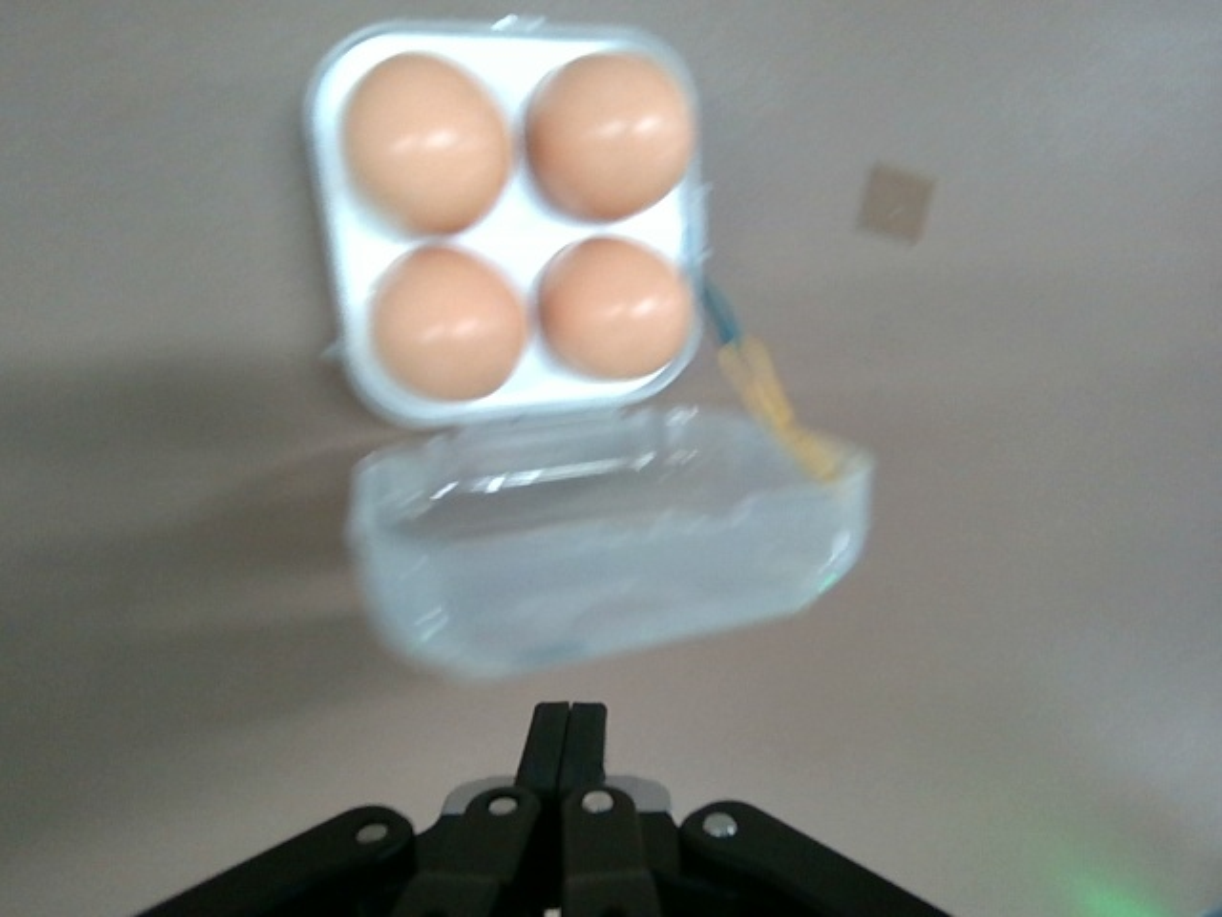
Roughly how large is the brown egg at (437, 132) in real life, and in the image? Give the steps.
Real size ~ 4.0 cm
Endpoints: (371, 199), (482, 88)
Apparent size = sqrt((482 - 371)**2 + (199 - 88)**2) = 157 px
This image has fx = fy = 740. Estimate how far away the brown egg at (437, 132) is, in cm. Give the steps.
Distance = focal length * real size / apparent size = 740 * 4.0 / 157 = 18.9 cm
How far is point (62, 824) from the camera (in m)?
0.230
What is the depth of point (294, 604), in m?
0.235
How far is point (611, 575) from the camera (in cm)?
20.1
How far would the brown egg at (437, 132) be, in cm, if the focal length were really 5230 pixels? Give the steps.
Distance = focal length * real size / apparent size = 5230 * 4.0 / 157 = 133.2 cm
